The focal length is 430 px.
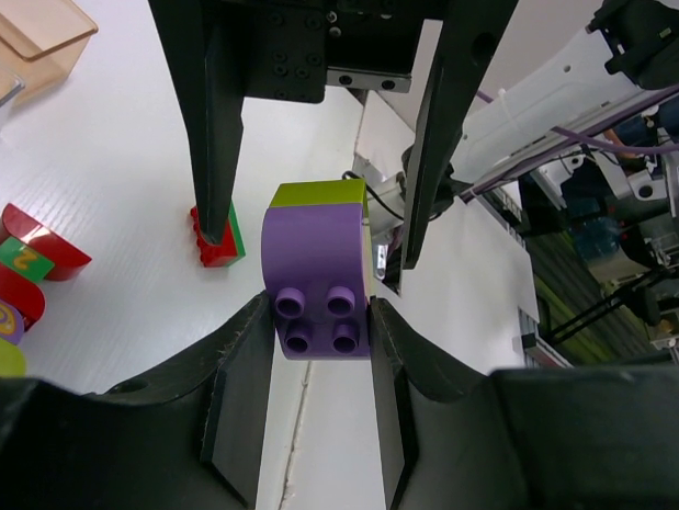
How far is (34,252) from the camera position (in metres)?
0.29

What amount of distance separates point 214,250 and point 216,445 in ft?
1.13

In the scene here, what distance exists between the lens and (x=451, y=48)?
5.53 inches

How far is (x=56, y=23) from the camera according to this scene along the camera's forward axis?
332 mm

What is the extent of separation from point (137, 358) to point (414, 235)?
0.27 meters

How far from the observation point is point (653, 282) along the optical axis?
9.243ft

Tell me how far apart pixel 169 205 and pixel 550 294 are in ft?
12.01

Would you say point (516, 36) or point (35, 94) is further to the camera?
point (516, 36)

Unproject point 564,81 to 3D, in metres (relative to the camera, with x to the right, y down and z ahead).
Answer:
(0.215, -0.166, 0.406)

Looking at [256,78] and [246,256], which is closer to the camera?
[256,78]

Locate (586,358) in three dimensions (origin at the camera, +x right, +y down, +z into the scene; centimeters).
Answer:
(199.1, 83.2, 343.6)

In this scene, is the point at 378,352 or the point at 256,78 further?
the point at 256,78

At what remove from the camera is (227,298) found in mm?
420

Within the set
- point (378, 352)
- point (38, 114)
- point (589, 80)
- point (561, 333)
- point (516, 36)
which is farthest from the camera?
point (561, 333)

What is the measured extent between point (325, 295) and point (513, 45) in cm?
72.5

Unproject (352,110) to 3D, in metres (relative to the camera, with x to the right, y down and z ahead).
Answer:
(0.023, -0.249, 0.736)

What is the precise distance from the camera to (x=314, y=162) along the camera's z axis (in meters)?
0.60

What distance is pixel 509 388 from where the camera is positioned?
0.122 feet

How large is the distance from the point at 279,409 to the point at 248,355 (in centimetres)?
33.6

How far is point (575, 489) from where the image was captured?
29 millimetres

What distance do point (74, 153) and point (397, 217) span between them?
14.58 inches

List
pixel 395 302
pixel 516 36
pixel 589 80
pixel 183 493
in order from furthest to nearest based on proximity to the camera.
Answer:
pixel 516 36
pixel 395 302
pixel 589 80
pixel 183 493

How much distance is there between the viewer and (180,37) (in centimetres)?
14.3
